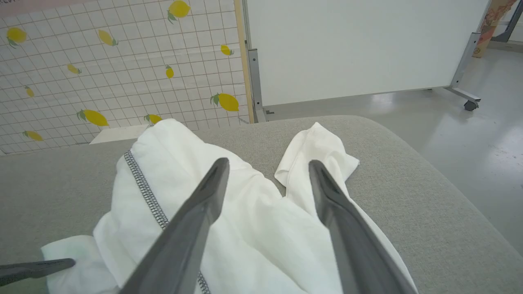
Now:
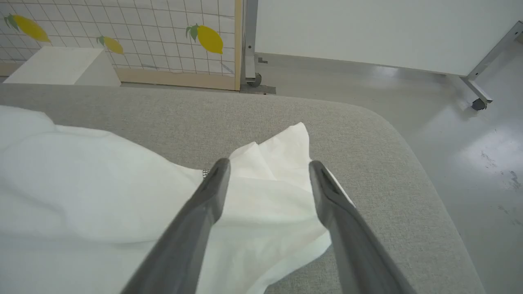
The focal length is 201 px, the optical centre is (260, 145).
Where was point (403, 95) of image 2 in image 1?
[399, 113]
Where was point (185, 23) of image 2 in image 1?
[209, 94]
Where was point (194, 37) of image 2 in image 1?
[216, 103]
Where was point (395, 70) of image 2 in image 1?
[388, 95]
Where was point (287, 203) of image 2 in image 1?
[305, 162]
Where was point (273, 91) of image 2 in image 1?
hidden
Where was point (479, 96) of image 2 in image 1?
[468, 98]
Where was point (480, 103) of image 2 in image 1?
[471, 104]
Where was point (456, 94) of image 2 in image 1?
[447, 102]
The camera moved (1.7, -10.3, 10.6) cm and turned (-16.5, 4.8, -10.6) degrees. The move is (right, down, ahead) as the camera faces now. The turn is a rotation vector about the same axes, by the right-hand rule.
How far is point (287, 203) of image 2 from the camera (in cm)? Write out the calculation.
Same point in image 1: (305, 162)
Lens distortion: small
Corrected for the turn = (305, 162) rotated by (16.5, -4.8, 10.6) degrees = (290, 110)
Parallax in y = 110 − 203 = -93 px
Pixels from centre = 110 − 145 = -35 px
Depth = (focal length × move down − pixels from centre × move ahead) / parallax = (201 × (-10.3) − (-35) × 10.6) / (-93) = (-2070.3 − (-371)) / (-93) = -1699.3 / (-93) = 18.3 cm
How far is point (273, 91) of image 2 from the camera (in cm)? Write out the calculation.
Same point in image 1: hidden, so can't triangulate
Depth by eye ≈ 85.9 cm
